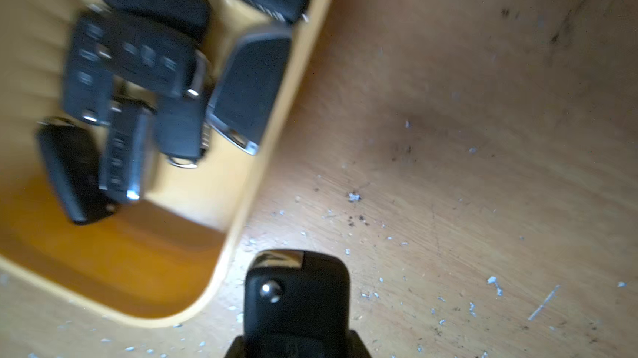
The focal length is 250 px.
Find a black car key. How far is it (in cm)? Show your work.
Position in the image: (296, 306)
Edge pixels: (243, 332), (346, 337)
Size in pixels = √((346 − 243)² + (337 − 332)²) = 103 px
True size ≈ 3.2 cm
Depth = focal length × true size ÷ size in pixels = 250 × 3.2 ÷ 103 = 7.8 cm
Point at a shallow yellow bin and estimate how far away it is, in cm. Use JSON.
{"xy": [140, 266], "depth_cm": 16.8}
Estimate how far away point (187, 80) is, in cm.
15.4
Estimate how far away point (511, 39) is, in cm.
15.2
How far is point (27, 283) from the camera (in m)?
0.22
